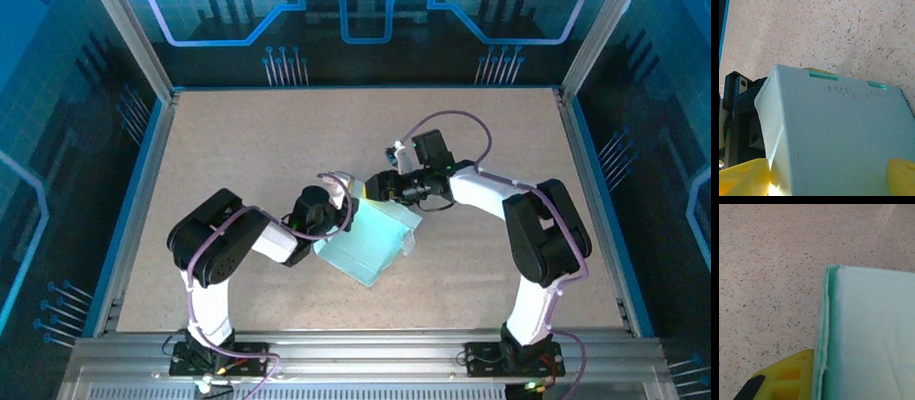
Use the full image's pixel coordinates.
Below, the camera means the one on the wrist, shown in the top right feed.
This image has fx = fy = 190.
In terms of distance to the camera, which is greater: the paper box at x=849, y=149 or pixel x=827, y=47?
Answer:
pixel x=827, y=47
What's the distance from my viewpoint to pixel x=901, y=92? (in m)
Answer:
0.149 m
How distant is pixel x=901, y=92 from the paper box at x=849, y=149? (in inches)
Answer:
3.1 in
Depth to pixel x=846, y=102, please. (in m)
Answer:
0.113 m
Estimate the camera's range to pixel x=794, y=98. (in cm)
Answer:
9.5 cm
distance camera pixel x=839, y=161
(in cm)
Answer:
8.9 cm
